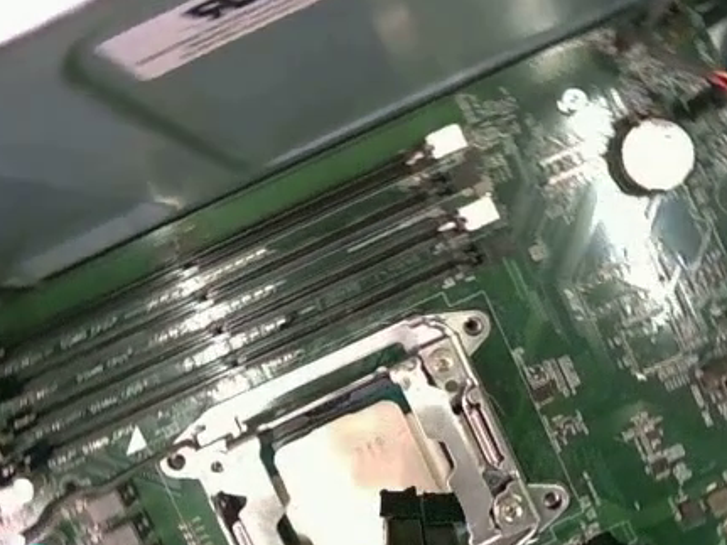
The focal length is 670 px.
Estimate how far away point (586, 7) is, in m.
0.17
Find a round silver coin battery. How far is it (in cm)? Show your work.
Location: (655, 154)
Edge pixels: (621, 155), (694, 155)
Apparent size = 694 − 621 = 73 px
True size ≈ 2.0 cm
Depth = focal length × true size ÷ apparent size = 670 × 2.0 ÷ 73 = 18.4 cm
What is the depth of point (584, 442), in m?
0.20
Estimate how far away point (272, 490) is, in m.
0.19
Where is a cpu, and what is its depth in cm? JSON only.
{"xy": [350, 461], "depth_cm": 18.7}
